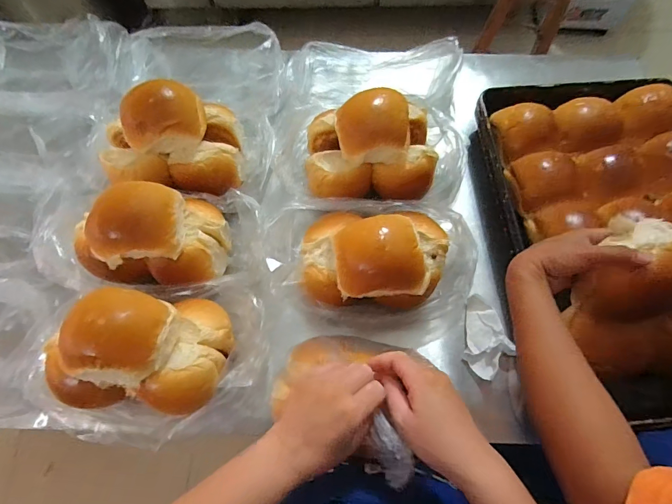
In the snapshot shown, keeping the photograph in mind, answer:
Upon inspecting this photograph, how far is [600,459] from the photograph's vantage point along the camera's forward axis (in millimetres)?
308

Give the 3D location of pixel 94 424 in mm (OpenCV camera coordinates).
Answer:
(-348, 249, 570)

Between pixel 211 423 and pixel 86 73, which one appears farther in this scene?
pixel 86 73

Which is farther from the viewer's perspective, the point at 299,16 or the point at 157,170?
the point at 299,16

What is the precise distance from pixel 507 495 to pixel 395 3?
1.968 meters

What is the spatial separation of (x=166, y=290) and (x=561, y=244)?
571 mm

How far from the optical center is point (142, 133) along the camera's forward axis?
62.7 cm

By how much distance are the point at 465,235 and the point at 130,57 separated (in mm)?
774

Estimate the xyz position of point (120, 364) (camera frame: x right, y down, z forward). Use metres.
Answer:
(-0.262, 0.138, 0.481)

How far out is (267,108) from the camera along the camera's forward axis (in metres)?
0.809

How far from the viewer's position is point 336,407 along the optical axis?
361 mm

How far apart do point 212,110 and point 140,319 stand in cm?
38.7

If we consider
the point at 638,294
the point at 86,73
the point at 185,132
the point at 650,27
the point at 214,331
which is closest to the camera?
the point at 638,294

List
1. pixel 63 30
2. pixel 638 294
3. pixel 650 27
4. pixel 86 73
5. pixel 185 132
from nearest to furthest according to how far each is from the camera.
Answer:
pixel 638 294 → pixel 185 132 → pixel 86 73 → pixel 63 30 → pixel 650 27

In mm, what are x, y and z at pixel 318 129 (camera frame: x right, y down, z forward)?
(-32, -220, 700)

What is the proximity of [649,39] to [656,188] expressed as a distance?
168.1 centimetres

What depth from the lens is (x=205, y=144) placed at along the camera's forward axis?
2.180 feet

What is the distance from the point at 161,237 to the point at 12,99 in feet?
1.829

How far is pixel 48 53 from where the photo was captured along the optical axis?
0.894 meters

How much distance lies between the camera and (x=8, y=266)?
629mm

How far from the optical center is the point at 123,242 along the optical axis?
1.828 feet

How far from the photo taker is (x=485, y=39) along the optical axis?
1685 mm

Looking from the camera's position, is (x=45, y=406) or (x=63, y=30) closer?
(x=45, y=406)
